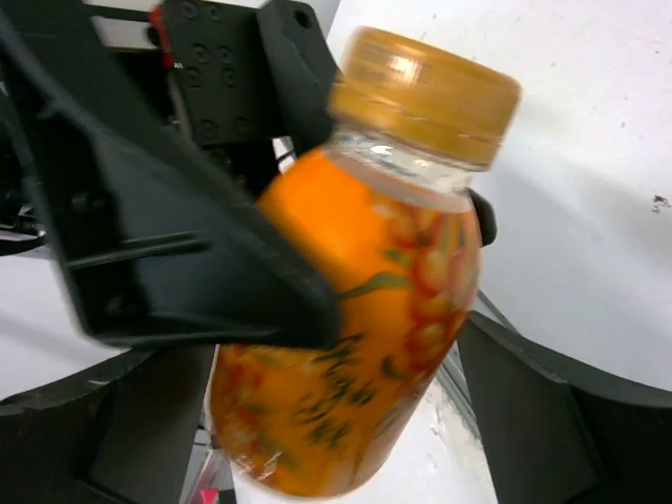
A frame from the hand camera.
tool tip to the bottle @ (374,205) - 6.7 centimetres.
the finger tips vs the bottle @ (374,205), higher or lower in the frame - Lower.
